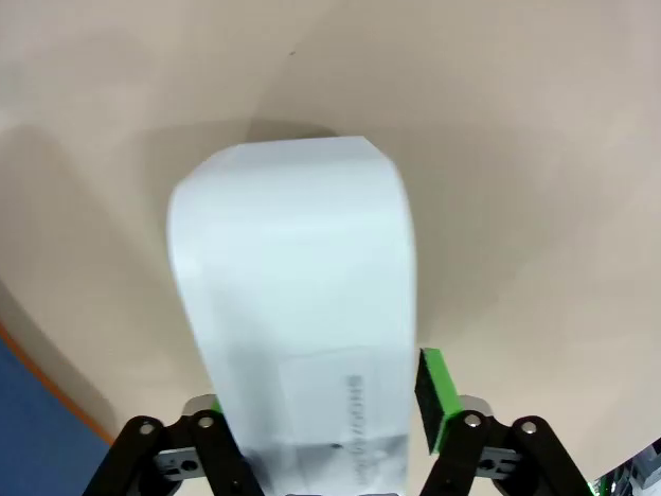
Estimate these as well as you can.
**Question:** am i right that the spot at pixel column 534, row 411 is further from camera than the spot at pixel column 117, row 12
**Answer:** Yep

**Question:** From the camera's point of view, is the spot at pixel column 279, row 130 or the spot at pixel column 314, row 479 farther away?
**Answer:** The spot at pixel column 279, row 130

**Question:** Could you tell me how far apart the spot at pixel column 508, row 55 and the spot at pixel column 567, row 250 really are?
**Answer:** Roughly 0.087 m

